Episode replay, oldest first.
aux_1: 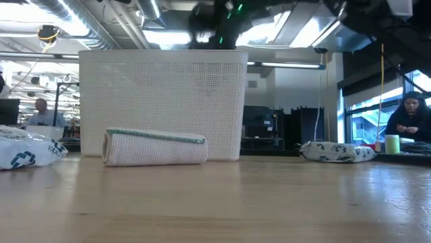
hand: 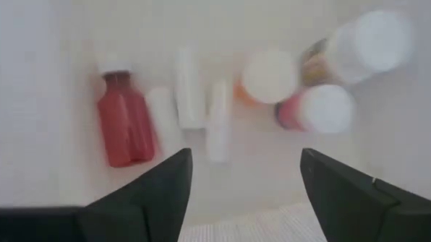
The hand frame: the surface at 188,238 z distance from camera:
0.229 m
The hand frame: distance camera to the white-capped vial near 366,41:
0.182 m
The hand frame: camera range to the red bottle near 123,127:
0.224 m
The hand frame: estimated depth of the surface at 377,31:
0.180 m
